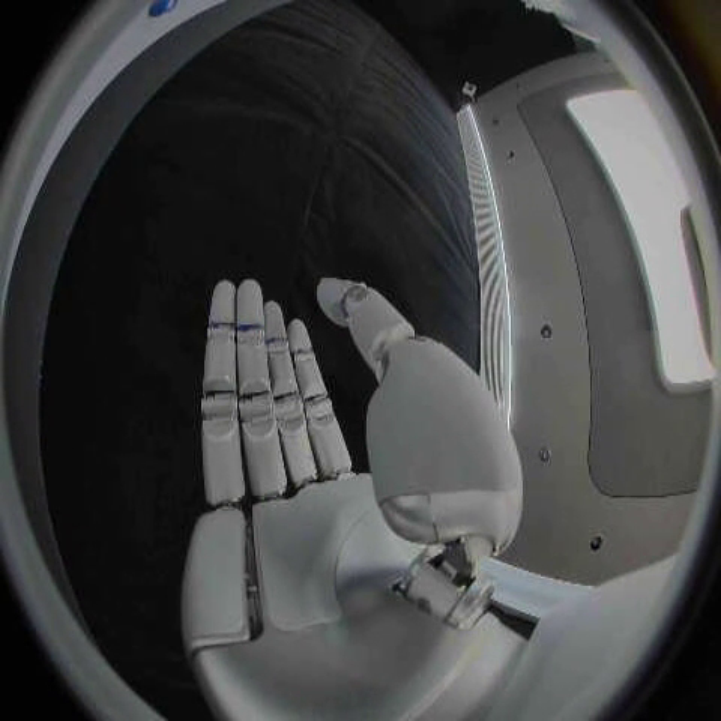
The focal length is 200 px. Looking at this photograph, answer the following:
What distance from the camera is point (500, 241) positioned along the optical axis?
1.314 m

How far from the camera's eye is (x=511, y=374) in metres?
1.275

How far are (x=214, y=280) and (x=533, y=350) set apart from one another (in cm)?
176.1

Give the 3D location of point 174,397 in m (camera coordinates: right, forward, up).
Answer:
(-0.411, 0.360, -0.067)

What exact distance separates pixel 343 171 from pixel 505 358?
142.2cm

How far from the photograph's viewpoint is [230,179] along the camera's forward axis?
43.6cm

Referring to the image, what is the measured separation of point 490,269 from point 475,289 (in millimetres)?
270

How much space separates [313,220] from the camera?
22.99 inches

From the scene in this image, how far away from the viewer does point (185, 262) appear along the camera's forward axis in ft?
1.258

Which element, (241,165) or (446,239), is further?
(446,239)

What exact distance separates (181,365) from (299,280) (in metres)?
0.365

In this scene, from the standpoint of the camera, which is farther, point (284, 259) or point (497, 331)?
point (497, 331)

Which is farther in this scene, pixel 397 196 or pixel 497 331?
pixel 497 331

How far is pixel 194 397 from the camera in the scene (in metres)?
0.393

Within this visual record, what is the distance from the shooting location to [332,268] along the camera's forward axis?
2.035 feet

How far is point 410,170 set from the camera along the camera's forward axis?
2.902ft

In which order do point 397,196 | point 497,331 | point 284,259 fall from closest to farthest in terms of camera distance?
point 284,259 < point 397,196 < point 497,331

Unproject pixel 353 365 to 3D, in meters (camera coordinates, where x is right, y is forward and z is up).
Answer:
(-0.001, 0.649, -0.012)

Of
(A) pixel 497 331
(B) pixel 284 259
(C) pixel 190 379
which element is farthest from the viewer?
(A) pixel 497 331

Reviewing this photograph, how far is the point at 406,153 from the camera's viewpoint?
87.8 cm

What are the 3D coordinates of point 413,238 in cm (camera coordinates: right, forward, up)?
(27.5, 85.1, 45.2)

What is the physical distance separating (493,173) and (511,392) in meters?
1.557

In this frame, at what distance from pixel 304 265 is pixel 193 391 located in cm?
40.7
